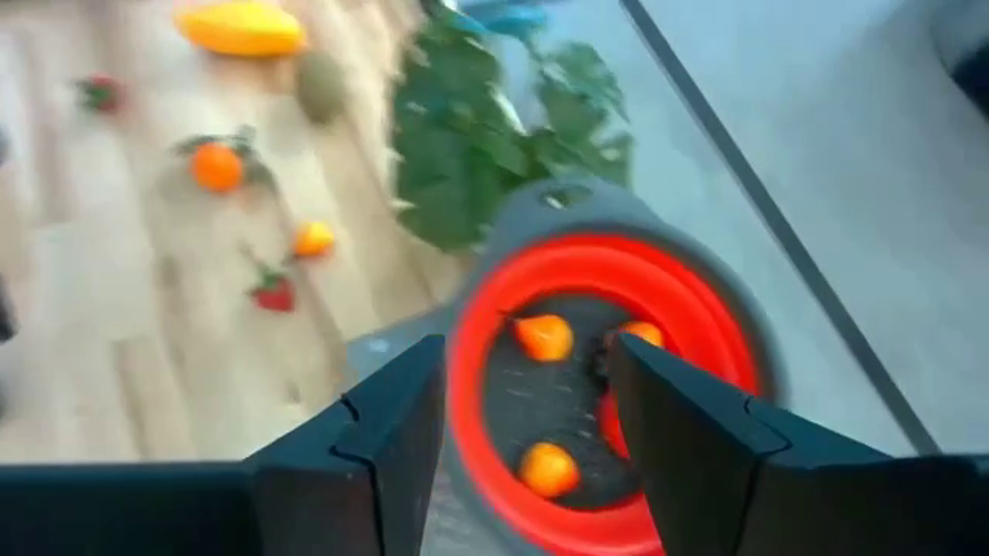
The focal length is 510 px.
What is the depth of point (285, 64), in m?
0.556
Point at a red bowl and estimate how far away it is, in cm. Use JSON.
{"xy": [612, 267], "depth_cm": 32.7}
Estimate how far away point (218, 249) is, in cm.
47.3
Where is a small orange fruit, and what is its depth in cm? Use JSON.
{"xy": [547, 471], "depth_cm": 29.8}
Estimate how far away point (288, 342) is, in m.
0.455
